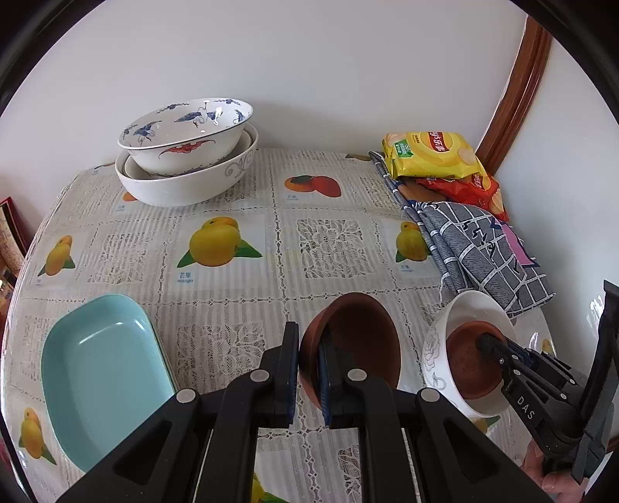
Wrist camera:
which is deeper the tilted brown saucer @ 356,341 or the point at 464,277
Comparing the tilted brown saucer @ 356,341 with the point at 464,277, the object at greater depth is the point at 464,277.

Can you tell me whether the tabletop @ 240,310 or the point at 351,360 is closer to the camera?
Measured from the camera, the closer of the tabletop @ 240,310 and the point at 351,360 is the point at 351,360.

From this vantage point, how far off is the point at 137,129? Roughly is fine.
Relative to the camera, the point at 137,129 sits at a depth of 22 centimeters.

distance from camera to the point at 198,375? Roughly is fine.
The camera sees the point at 198,375 at a depth of 17 centimeters.

